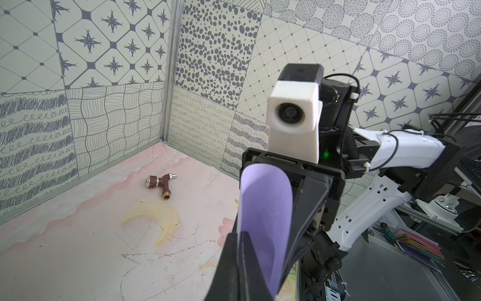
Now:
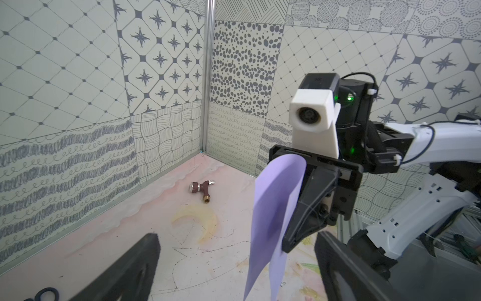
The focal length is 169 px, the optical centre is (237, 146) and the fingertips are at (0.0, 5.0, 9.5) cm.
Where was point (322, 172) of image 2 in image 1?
[312, 183]
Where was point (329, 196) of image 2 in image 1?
[319, 211]
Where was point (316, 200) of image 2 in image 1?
[309, 218]
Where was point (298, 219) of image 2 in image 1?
[292, 243]
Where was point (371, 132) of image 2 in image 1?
[349, 138]
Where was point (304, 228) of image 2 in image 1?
[295, 253]
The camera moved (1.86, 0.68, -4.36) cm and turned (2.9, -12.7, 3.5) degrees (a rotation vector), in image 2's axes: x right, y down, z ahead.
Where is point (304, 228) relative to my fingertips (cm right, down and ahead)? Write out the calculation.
In image 1: (295, 253)
Lens distortion: small
Corrected for the turn = (295, 253) rotated by (-2.9, 12.7, -3.5) degrees = (353, 274)
Shift in x = 353 - 304 = 49 px
Pixels from centre = 353 - 237 = 116 px
Depth = (focal length * move right - pixels from centre * move ahead) / shift = (169 * 1.86 - 116 * (-4.36)) / 49 = (314.34 - (-505.76)) / 49 = 820.1 / 49 = 16.7 cm
Right of the camera ~ 6.6 cm
Down from the camera ~ 7.6 cm
Offset = (right, down, depth) - fingertips = (6.6, 7.6, 16.7) - (0.0, 5.0, 9.5) = (6.6, 2.6, 7.2) cm
Between the fingers? no
